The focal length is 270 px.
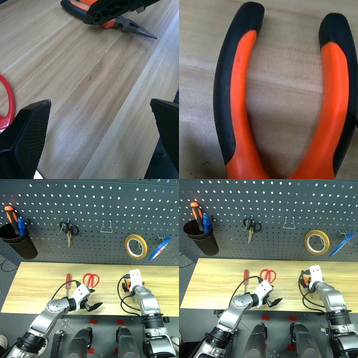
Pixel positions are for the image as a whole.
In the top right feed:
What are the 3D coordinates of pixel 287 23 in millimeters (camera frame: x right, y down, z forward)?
(9, -33, 137)

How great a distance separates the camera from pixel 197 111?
0.393ft

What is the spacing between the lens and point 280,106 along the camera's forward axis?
0.407 ft

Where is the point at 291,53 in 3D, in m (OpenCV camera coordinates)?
(0.011, -0.017, 0.133)

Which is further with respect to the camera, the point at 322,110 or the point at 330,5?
the point at 330,5

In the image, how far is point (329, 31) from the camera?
0.125 meters

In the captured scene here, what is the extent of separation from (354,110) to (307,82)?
0.082 ft

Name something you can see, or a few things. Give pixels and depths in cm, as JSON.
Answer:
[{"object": "pliers", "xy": [315, 162], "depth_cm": 10.5}]

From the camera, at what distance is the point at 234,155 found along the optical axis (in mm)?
101

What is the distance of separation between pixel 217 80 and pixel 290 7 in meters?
0.057

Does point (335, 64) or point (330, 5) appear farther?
point (330, 5)

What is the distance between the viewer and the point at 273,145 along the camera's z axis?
119 millimetres

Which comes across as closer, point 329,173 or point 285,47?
point 329,173

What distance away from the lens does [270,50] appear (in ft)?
0.432

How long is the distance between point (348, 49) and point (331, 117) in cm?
3.2

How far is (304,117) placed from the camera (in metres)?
0.124

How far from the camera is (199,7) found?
0.134 meters
